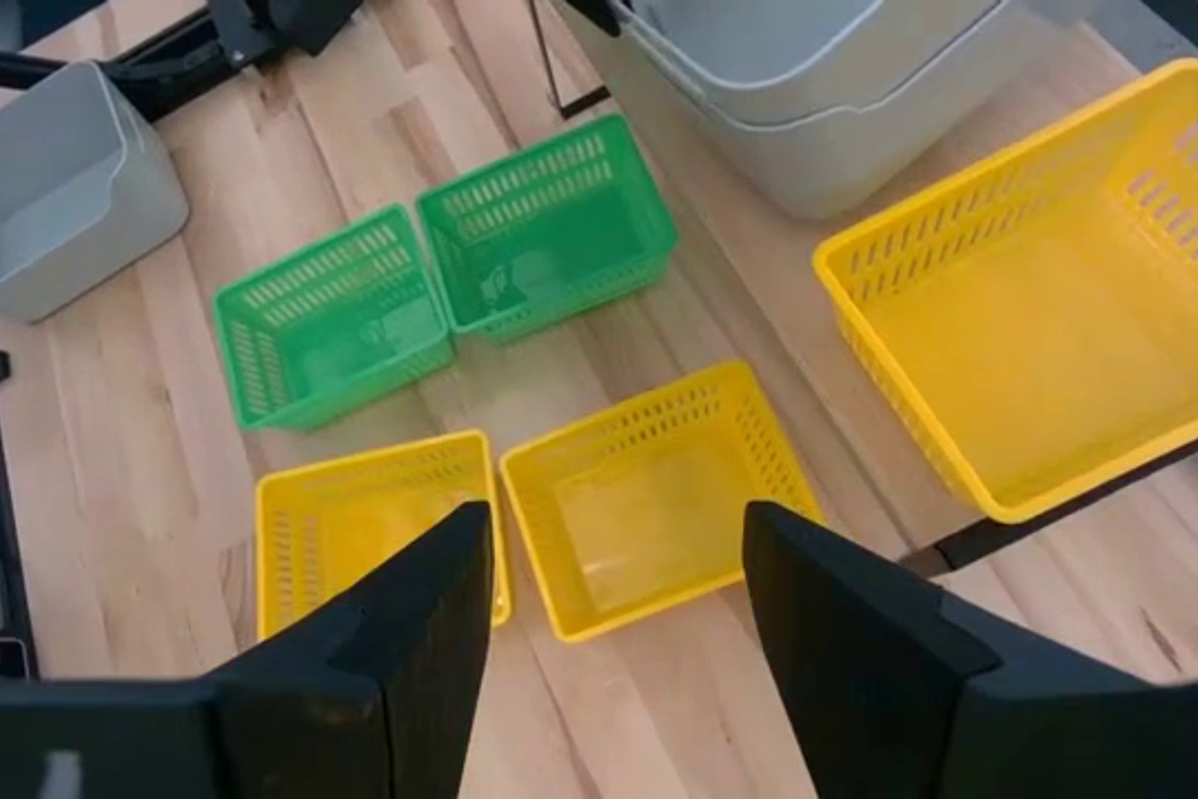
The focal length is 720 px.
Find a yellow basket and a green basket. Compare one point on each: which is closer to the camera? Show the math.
Yellow basket: at (1050, 291), depth: about 29.5 cm
Green basket: at (553, 234), depth: about 52.6 cm
Compare the depths: 29.5 < 52.6
Answer: yellow basket
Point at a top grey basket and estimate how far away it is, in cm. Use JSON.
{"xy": [45, 198], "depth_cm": 63.7}
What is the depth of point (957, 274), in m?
0.308
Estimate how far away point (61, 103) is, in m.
0.588
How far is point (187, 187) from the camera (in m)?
0.624
